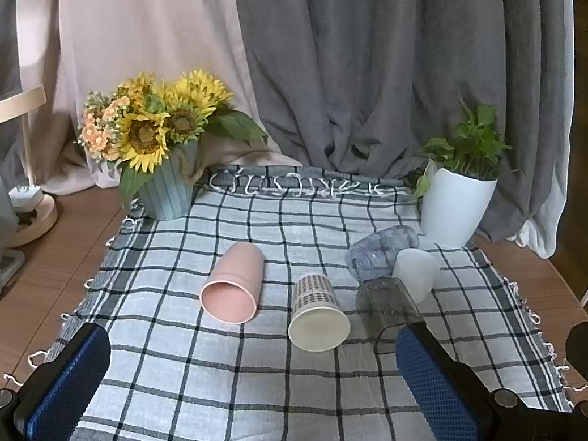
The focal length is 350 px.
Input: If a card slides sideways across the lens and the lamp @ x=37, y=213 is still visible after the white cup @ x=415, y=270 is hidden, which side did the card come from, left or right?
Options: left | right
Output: right
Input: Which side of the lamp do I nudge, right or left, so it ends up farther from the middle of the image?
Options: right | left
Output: right
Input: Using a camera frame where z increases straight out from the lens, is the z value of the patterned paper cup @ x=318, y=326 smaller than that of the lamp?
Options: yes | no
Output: yes
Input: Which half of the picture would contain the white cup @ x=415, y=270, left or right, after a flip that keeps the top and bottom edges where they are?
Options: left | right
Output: left
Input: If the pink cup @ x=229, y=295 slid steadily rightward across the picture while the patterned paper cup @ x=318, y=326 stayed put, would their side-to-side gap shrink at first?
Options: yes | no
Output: yes
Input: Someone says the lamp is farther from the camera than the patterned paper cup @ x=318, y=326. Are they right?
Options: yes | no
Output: yes
